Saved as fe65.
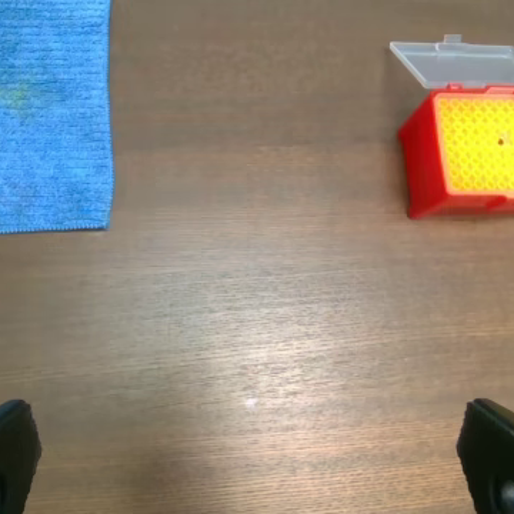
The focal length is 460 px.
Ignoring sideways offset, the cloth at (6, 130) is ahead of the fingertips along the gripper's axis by 27.7 centimetres.
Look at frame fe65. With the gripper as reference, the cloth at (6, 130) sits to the left.
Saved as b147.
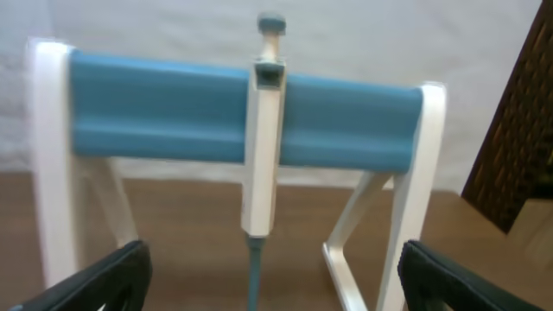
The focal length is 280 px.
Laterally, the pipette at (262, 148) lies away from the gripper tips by 1.1 centimetres to the left.
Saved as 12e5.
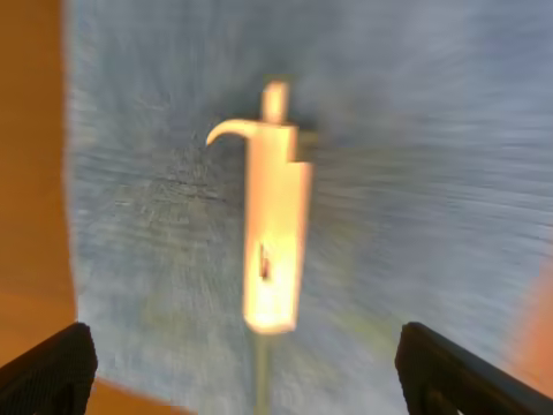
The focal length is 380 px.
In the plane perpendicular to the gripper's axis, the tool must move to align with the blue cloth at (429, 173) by 9.6 centimetres to the right and 0.2 centimetres up.
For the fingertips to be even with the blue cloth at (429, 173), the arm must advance 12.5 centimetres.
